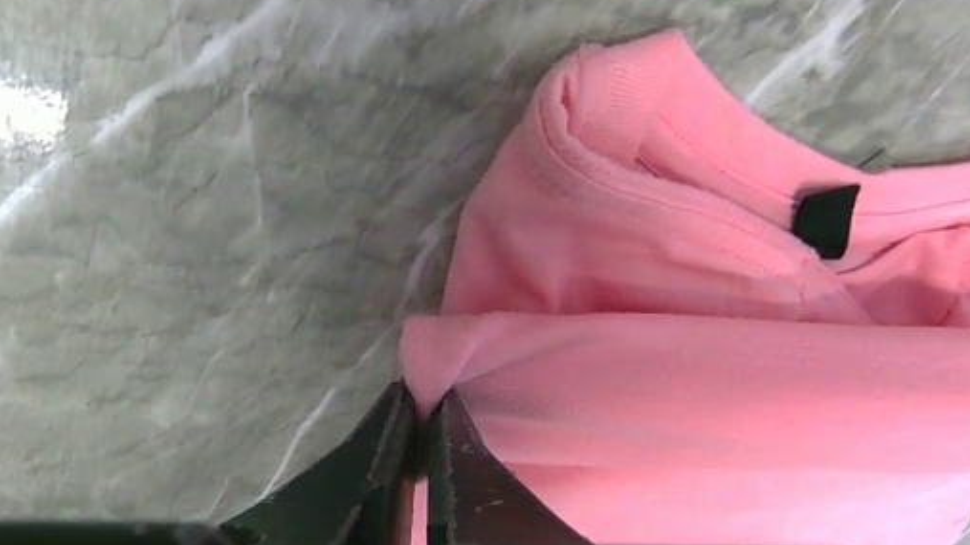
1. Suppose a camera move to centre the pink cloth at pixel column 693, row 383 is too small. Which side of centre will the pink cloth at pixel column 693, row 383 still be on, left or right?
right
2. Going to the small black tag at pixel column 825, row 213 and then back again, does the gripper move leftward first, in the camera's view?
no
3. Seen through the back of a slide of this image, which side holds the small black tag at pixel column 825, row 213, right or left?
left
